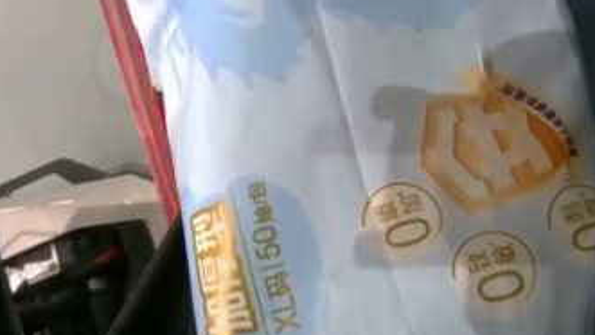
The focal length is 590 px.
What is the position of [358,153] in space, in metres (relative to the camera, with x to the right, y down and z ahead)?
(0.009, -0.002, 0.082)

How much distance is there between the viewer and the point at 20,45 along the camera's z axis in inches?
44.24

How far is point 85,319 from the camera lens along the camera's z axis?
0.932 m

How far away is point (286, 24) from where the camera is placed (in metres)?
0.085

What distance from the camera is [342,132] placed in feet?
0.271

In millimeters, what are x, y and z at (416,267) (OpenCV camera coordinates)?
(16, 14, 79)

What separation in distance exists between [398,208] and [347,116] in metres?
0.014

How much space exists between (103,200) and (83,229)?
63mm

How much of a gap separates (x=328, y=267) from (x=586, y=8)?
151 millimetres

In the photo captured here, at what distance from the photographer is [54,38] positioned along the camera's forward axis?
3.745 ft

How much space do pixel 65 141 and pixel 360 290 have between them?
1.177m

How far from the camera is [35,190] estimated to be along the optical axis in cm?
109.4

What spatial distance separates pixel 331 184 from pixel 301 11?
0.98 inches

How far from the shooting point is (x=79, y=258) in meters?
0.959

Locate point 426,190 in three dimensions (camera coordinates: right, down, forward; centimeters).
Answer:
(1.8, 0.3, 8.1)

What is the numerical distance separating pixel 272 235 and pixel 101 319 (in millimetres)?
934

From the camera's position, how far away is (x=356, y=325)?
0.079m

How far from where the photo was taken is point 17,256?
38.26 inches
